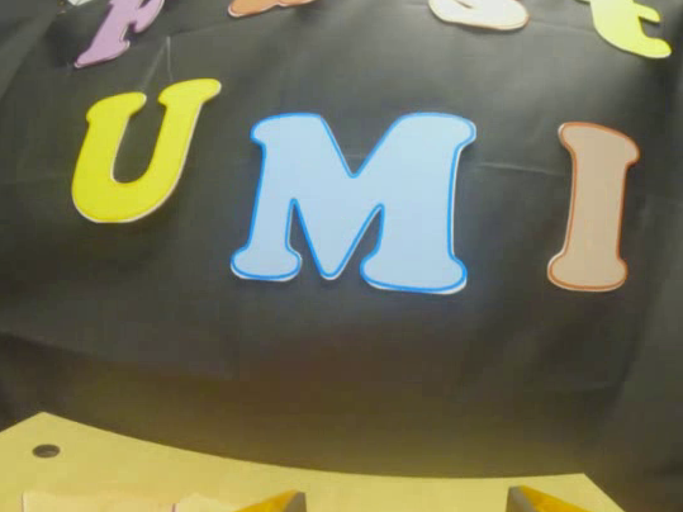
depth reading for the spot at [473, 330] = 22 inches.
depth reading for the spot at [164, 342] = 24 inches.
depth reading for the wall at pixel [351, 361] = 23 inches.
depth reading for the spot at [373, 332] = 23 inches.
